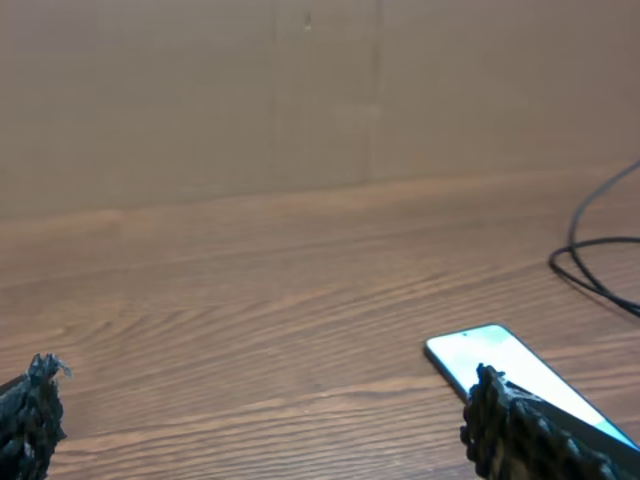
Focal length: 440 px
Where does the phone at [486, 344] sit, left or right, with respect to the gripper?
Going by the photo, right.
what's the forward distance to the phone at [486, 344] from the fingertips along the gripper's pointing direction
Close to 20.3 cm.
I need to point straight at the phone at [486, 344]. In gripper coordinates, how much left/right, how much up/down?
The gripper should go 17.4 cm right and 15.4 cm down.
